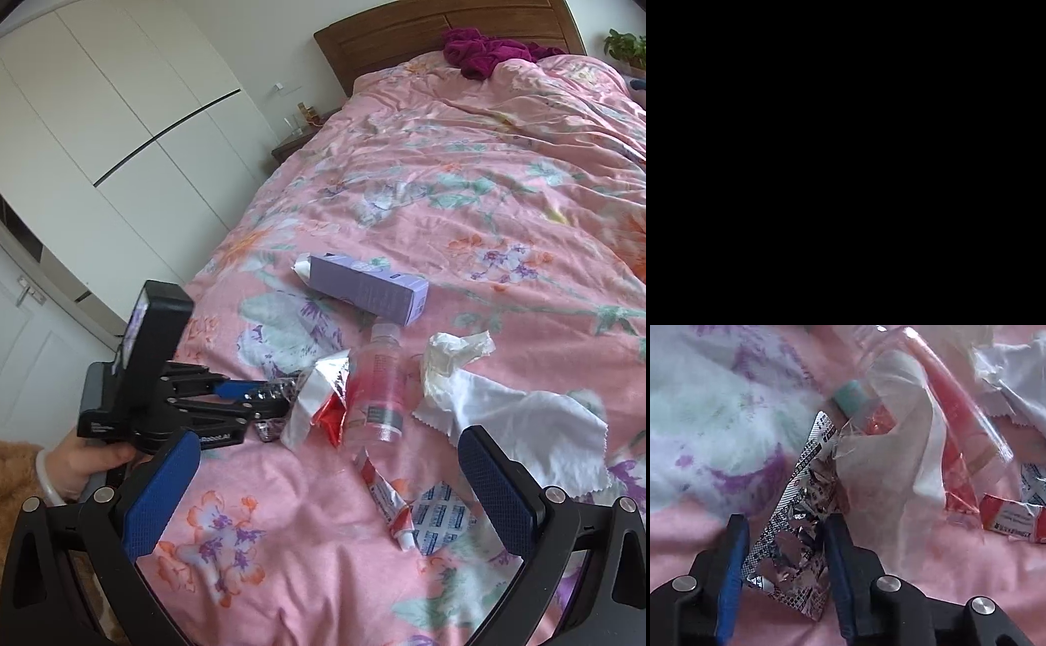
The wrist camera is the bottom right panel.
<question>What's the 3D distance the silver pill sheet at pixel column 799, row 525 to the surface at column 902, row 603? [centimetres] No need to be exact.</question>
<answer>Close to 5 cm.</answer>
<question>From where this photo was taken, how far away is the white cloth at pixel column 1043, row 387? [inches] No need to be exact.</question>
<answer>About 8 in from the camera.</answer>
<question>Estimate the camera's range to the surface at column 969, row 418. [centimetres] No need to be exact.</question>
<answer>It's roughly 14 cm from the lens.</answer>
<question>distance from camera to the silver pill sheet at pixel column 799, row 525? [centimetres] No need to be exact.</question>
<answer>12 cm or so.</answer>
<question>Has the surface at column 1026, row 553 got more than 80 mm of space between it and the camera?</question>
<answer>Yes</answer>
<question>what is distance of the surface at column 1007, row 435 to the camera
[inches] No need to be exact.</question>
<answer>That's 8 in.</answer>
